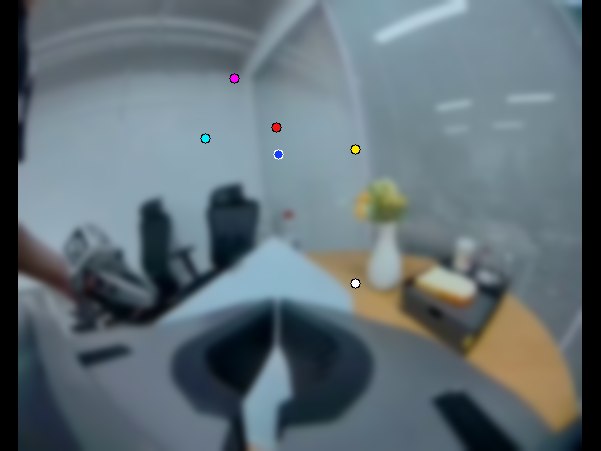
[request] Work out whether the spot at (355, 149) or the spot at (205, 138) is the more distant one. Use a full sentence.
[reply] Between the spot at (355, 149) and the spot at (205, 138), the greater distance from the camera belongs to the spot at (205, 138).
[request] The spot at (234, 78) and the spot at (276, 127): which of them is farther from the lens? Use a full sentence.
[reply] Checking the spot at (234, 78) against the spot at (276, 127), the farther from the camera turns out to be the spot at (234, 78).
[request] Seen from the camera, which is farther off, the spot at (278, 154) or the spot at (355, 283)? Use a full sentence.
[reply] Between the spot at (355, 283) and the spot at (278, 154), the one that lies farther from the camera is the spot at (278, 154).
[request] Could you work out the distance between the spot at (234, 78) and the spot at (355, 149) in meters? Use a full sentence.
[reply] The segment joining the spot at (234, 78) and the spot at (355, 149) has a length of 1.863 m.
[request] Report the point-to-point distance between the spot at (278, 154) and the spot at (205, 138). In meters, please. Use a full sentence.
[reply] The spot at (278, 154) and the spot at (205, 138) sit about 0.833 m from each other.
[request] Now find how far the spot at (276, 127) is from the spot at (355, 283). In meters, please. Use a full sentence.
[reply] distance from the spot at (355, 283) to the spot at (276, 127) is roughly 1.334 m
